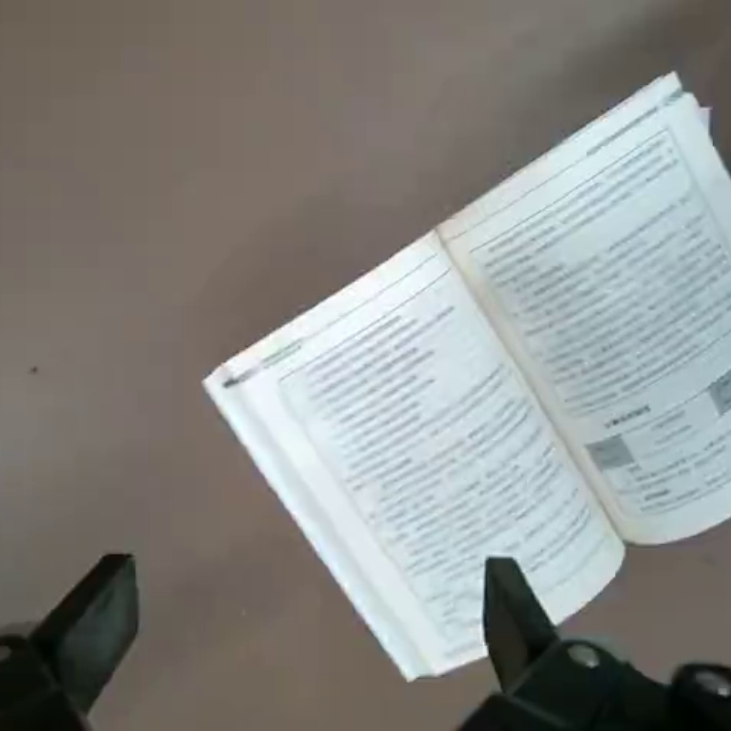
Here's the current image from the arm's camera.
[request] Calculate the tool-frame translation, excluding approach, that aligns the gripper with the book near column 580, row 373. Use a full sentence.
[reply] The in-plane displacement from the gripper axis to the book near column 580, row 373 amounts to 14.4 cm to the right and 2.6 cm up.
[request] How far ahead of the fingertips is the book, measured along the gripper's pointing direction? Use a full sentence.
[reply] Along where the gripper points, the separation between its tips and the book is 19.9 cm.
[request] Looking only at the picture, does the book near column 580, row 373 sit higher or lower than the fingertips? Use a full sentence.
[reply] In the picture, the book near column 580, row 373 appears higher than the fingertips.
